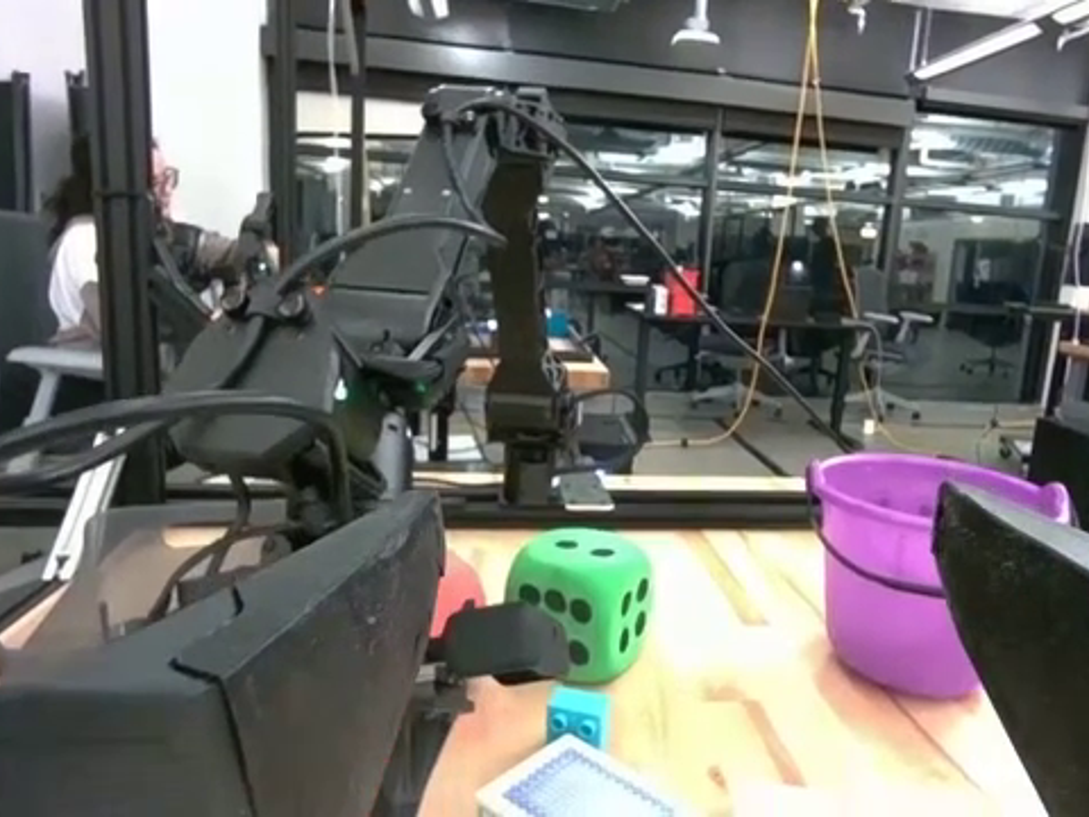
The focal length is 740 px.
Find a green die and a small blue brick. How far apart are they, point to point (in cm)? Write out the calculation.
Green die: pixel (579, 575), depth ~ 46.6 cm
Small blue brick: pixel (579, 706), depth ~ 39.8 cm
Difference across the image ~ 5.6 cm
Depth difference = 46.6 - 39.8 = 6.8 cm
Total distance = sqrt(difference across the image**2 + depth difference**2) = sqrt(5.6**2 + 6.8**2) = 8.8 cm
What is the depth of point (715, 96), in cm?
452.9
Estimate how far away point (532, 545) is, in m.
0.497
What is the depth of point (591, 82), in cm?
438.7
